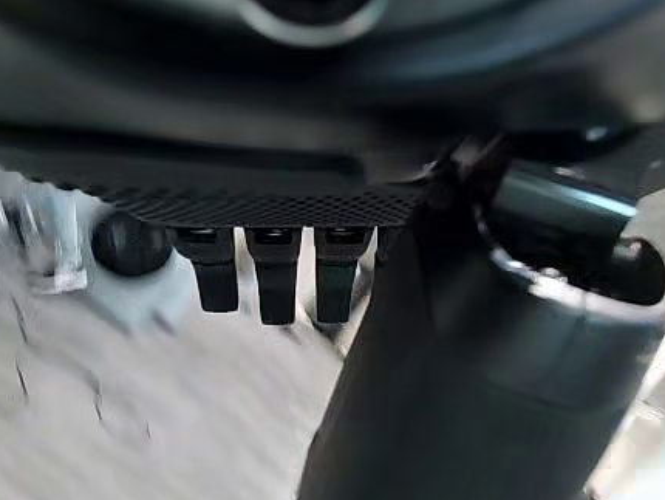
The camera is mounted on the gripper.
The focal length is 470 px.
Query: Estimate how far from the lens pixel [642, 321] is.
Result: Pixel [642, 321] sits about 6.6 cm away.
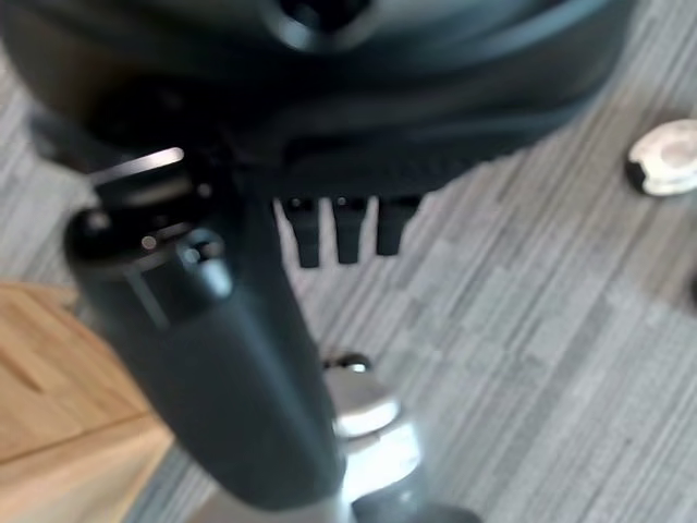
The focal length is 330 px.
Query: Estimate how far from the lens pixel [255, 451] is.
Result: Pixel [255, 451] sits about 8.2 cm away.
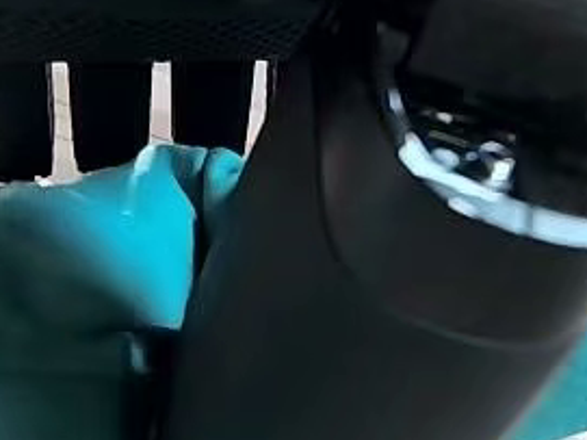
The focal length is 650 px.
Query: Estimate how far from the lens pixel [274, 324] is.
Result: Pixel [274, 324] sits about 7.7 cm away.
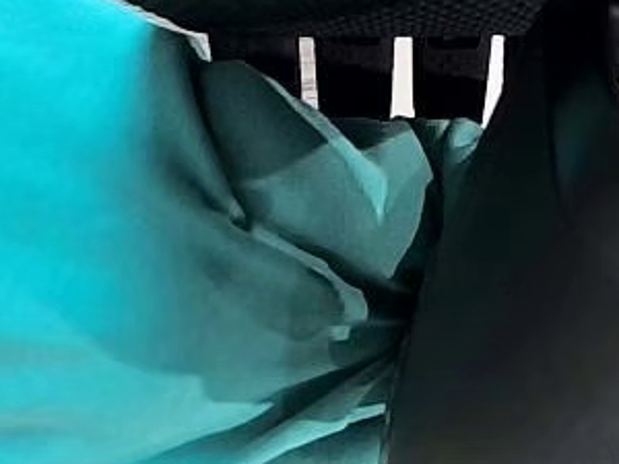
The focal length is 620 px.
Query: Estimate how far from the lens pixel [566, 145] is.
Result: Pixel [566, 145] sits about 5.9 cm away.
